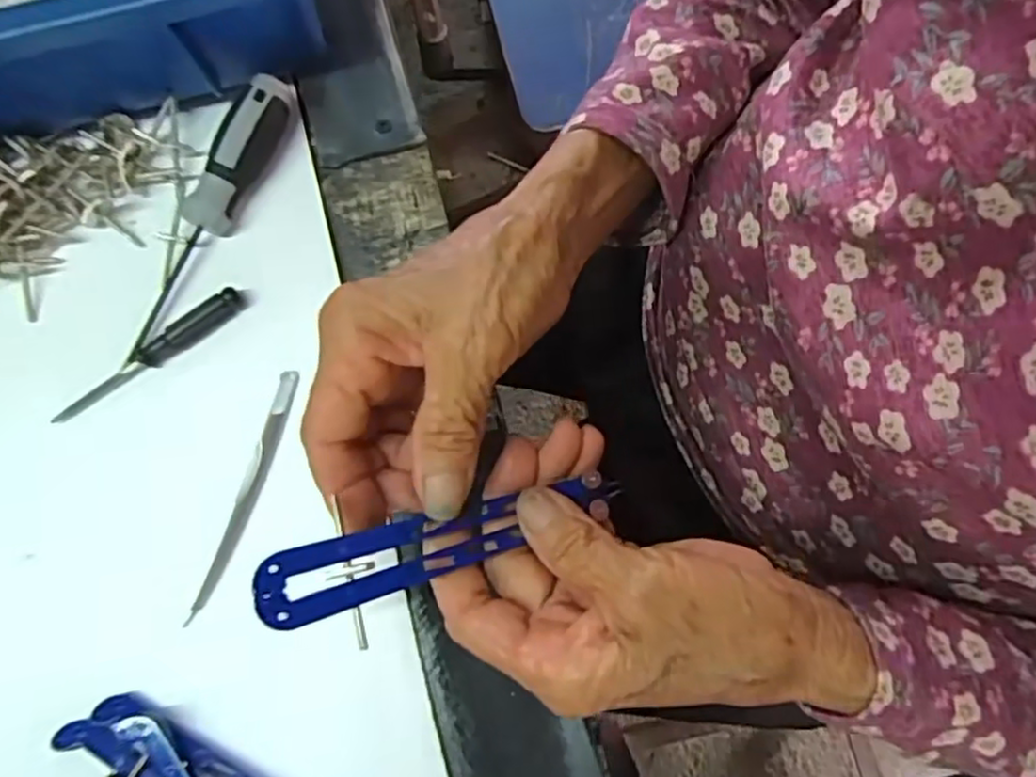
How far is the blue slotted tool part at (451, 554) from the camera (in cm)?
22.9
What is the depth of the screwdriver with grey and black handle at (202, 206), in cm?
31.5
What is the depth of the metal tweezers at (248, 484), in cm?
29.1
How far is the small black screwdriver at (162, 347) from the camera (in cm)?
30.5
